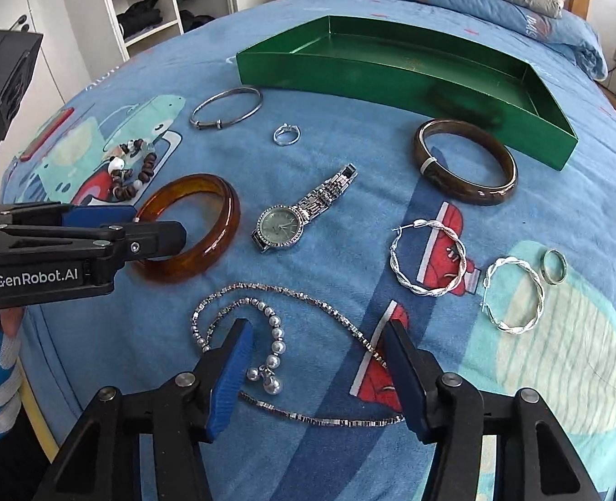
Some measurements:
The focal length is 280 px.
pixel x=306, y=364 z distance from camera: 4.2 inches.
spatial distance pixel x=379, y=405 to pixel x=306, y=364: 1.3 inches.
sensor-to-pixel x=159, y=42 distance: 40.4 inches.
farther one between pixel x=379, y=405 and pixel x=344, y=252: Pixel x=344, y=252.
pixel x=370, y=27 depth: 11.8 inches.
pixel x=381, y=438 camera distance: 3.5 inches.
distance between pixel x=159, y=42 and pixel x=370, y=27: 54.7 inches.
estimated 3D distance, pixel x=525, y=88 to pixel x=344, y=252: 13.7 inches.
